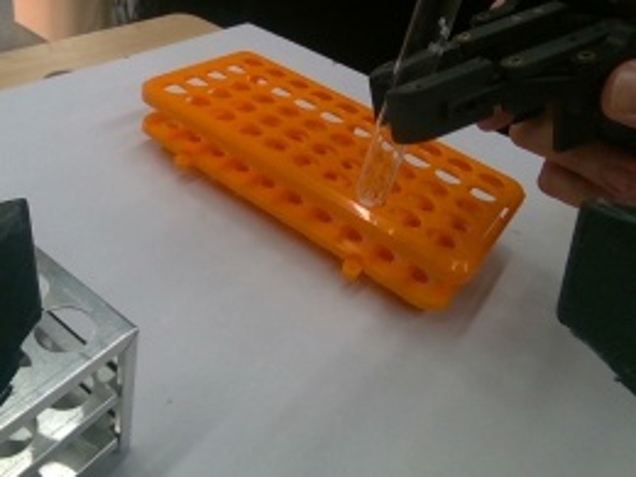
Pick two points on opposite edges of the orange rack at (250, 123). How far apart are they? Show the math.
Real span ≈ 24.0 cm
Edges: (144, 85), (483, 255)
Span in pixels = √((483 - 144)² + (255 - 85)²) = 379 px
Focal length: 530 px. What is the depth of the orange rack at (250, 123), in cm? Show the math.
Distance from the camera = focal length × real span / span in pixels = 530 × 24.0 / 379 = 33.6 cm
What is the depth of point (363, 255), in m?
0.30
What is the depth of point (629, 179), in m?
0.23
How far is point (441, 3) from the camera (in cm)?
18.9
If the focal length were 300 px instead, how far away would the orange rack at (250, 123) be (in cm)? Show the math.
Distance from the camera = focal length × real span / span in pixels = 300 × 24.0 / 379 = 19.0 cm
